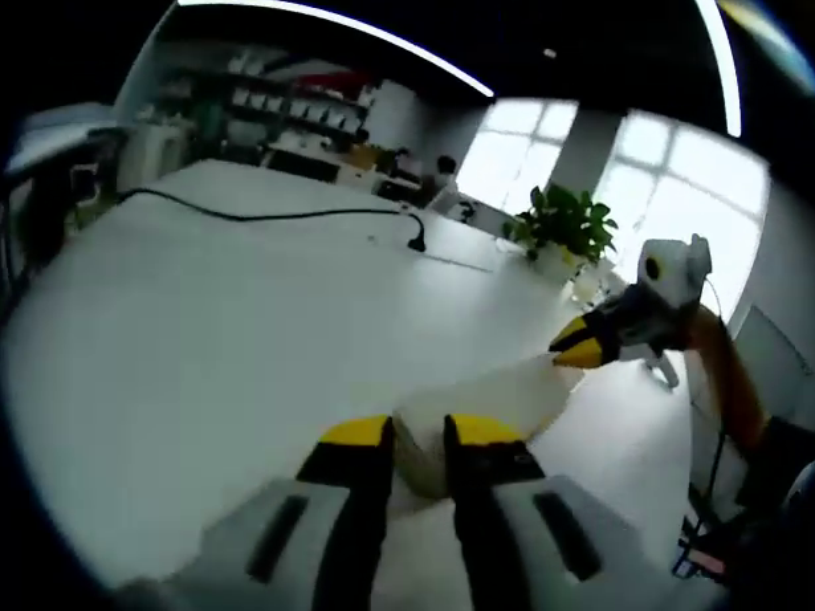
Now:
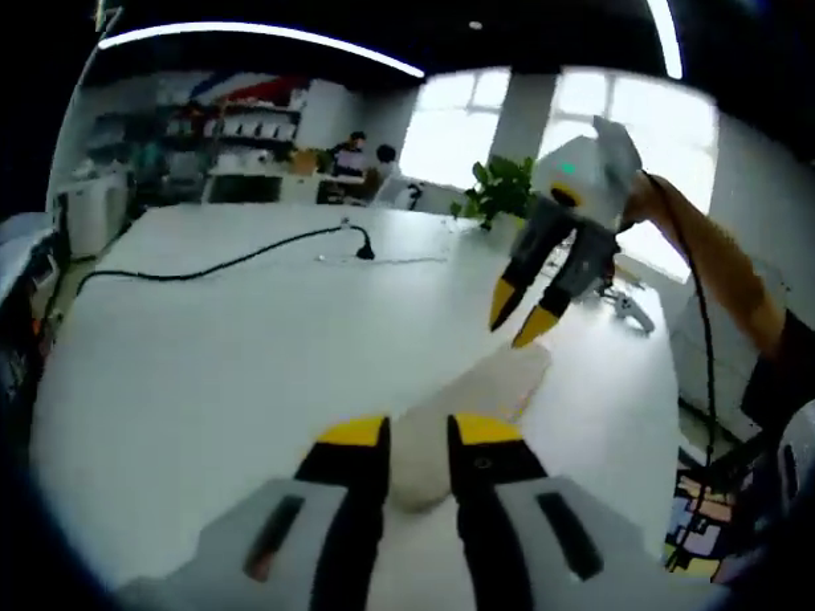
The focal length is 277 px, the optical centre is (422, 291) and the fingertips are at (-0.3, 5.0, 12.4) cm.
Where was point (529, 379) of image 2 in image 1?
[550, 402]
